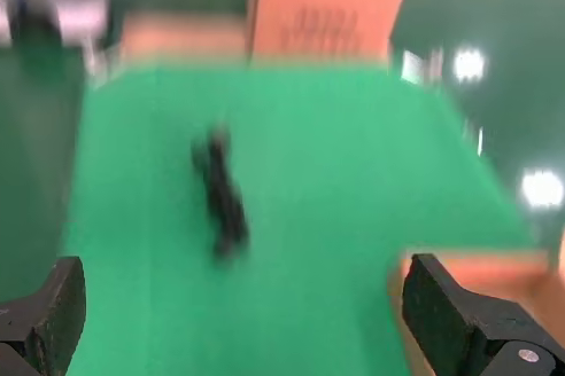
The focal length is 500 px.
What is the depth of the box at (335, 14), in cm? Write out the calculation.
True size ≈ 35.4 cm
Edges: (249, 14), (396, 14)
Size in pixels = 396 - 249 = 147 px
Distance = focal length * true size / size in pixels = 500 * 35.4 / 147 = 120.4 cm
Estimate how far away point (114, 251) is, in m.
0.59
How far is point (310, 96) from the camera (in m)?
0.80
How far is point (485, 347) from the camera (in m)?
0.11
